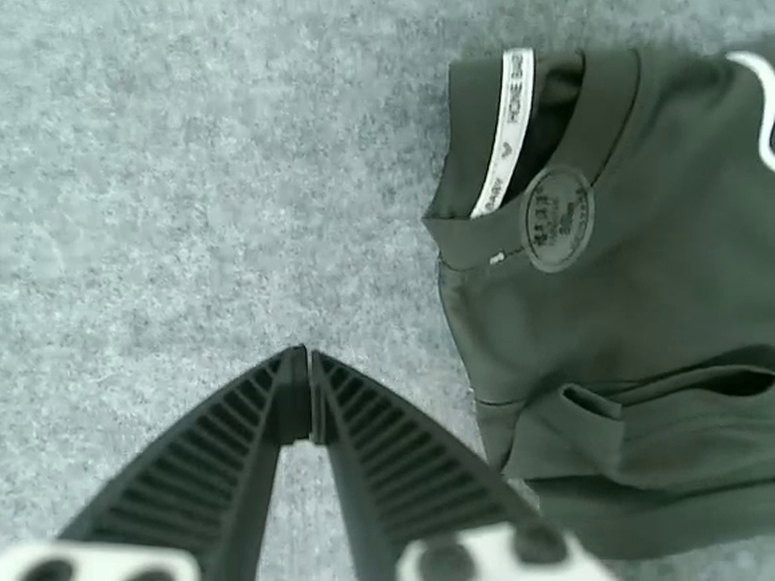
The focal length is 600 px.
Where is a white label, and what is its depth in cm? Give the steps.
Pixel: (517, 62)
Opposite edges: (490, 212), (523, 49)
Span in pixels = √((523 - 490)² + (212 - 49)²) = 166 px
True span ≈ 5.4 cm
Distance from the camera = focal length · true span / span in pixels = 600 · 5.4 / 166 = 19.5 cm
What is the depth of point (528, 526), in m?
0.079
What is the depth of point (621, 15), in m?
0.229
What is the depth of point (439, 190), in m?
0.224
